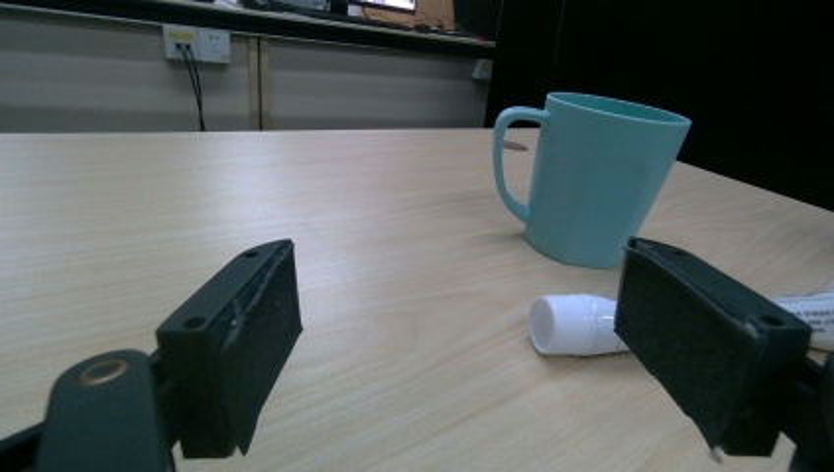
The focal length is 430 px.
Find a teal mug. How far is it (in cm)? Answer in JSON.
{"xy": [608, 144], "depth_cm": 24.4}
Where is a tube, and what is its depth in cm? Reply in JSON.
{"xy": [571, 319], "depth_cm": 19.0}
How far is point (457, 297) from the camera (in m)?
0.236
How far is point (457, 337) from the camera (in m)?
0.207
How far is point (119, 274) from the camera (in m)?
0.215
